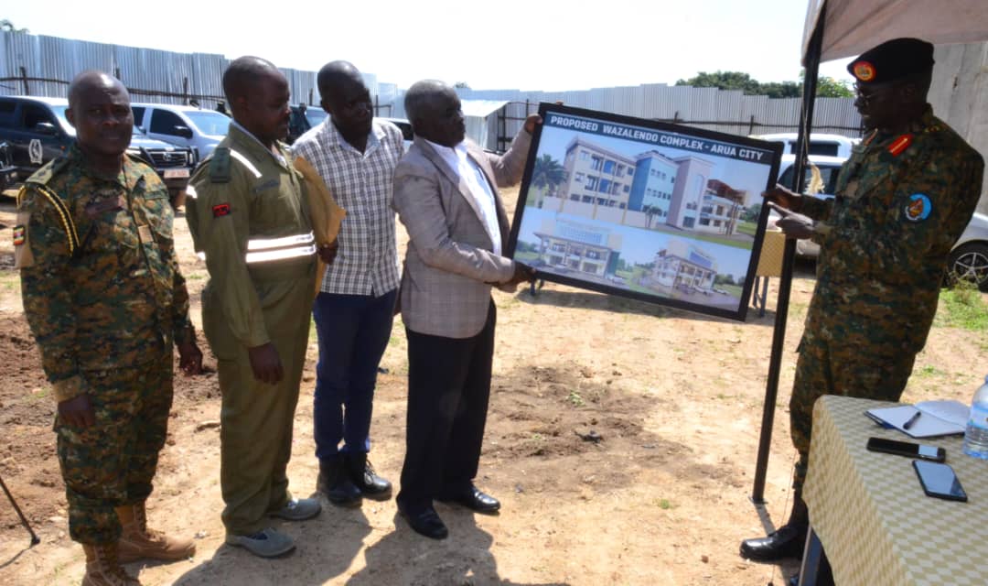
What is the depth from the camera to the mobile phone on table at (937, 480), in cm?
191.0
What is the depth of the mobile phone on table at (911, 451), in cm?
209.2
